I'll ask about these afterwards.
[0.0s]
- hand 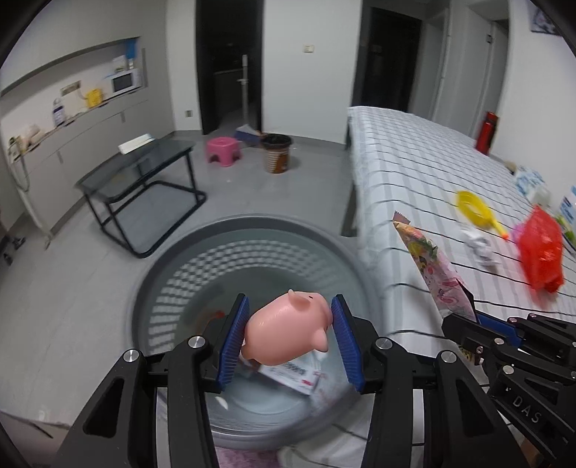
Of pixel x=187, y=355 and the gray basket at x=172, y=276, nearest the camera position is pixel x=187, y=355.
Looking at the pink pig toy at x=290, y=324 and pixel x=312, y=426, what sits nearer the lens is the pink pig toy at x=290, y=324.
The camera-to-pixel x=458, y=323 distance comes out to 108 millimeters.
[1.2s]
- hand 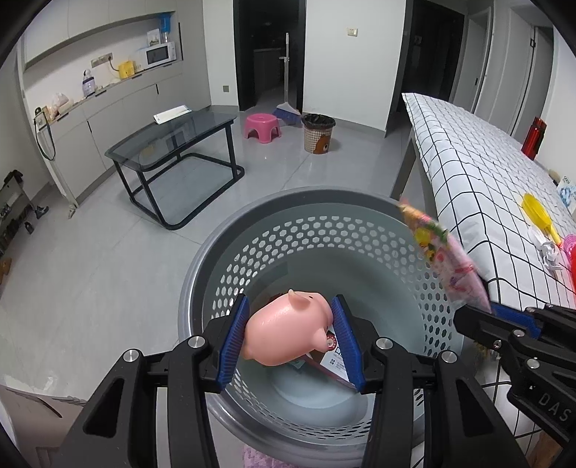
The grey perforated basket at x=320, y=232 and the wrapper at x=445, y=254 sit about 182 millimeters from each other.
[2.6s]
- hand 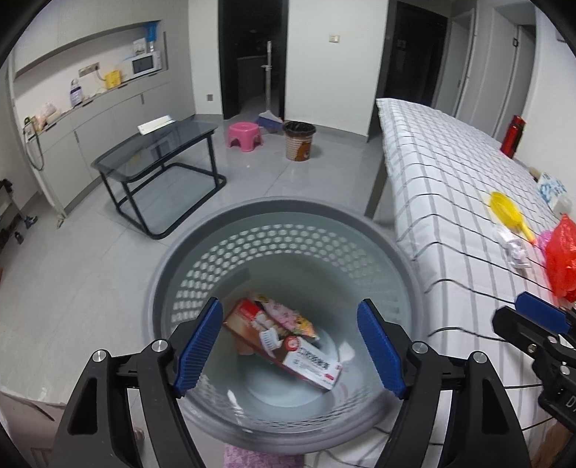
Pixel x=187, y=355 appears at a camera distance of 69 millimeters.
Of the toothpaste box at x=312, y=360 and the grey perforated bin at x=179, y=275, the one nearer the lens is the grey perforated bin.
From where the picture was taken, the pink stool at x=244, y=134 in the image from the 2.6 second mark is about 1785 millimeters away.
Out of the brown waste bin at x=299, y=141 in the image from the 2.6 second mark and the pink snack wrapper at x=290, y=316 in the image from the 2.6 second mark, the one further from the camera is the brown waste bin.
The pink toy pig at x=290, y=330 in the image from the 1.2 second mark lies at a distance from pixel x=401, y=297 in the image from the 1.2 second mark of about 231 millimeters.
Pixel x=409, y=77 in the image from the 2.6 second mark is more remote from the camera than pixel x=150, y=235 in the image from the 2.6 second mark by 1312 millimeters.
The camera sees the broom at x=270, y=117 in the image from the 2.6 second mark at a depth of 2012 millimeters.
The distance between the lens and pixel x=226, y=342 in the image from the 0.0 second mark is 79 millimeters.
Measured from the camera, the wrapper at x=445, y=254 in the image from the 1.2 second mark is 116 millimeters away.
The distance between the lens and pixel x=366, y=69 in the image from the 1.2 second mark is 1640 millimeters.
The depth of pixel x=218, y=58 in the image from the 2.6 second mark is 1955 millimeters.
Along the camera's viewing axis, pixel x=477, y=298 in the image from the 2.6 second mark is 153 millimeters out.
